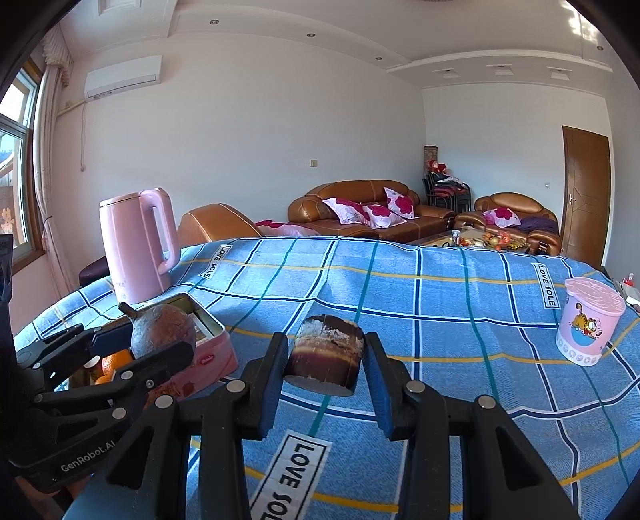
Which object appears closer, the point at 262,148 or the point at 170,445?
the point at 170,445

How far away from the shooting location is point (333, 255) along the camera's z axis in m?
0.42

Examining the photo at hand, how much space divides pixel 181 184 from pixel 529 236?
372.9 centimetres

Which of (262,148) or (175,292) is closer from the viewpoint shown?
(175,292)

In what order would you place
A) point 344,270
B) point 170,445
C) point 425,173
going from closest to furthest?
point 170,445 < point 344,270 < point 425,173

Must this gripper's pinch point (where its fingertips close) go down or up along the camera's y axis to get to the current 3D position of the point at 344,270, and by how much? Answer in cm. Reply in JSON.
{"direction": "up", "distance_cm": 4.5}

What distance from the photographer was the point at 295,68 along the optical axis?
2.12 meters

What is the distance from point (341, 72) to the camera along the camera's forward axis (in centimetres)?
244.2

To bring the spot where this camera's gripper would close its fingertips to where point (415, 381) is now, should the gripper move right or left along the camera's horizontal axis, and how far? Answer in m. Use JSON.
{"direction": "right", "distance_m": 0.031}

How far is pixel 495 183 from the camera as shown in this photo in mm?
2991

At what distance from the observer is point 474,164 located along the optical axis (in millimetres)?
3185

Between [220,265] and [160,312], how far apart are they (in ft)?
1.13

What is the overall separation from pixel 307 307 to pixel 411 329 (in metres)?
0.14

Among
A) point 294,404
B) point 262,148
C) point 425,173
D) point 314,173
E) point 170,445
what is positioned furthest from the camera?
point 425,173

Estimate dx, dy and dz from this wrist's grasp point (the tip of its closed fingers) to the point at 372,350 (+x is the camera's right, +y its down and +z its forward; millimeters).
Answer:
(20, -5, -31)

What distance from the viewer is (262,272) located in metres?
0.43

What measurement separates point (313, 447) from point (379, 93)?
4.05 metres

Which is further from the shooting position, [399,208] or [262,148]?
[399,208]

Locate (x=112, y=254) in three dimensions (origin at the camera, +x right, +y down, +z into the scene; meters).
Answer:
(-0.419, -0.042, 0.354)

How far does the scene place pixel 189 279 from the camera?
445 millimetres

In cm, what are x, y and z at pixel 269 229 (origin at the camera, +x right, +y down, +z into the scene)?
(-32.6, -28.1, 146.9)

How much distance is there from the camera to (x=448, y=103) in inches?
122.01

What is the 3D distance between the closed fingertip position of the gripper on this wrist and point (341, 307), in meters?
0.20

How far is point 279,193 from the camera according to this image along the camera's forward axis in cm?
253.0

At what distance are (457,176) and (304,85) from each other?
2.87 meters

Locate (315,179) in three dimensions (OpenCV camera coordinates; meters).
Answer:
(-0.084, -1.129, 2.734)

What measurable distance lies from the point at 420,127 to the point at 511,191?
193.5 centimetres
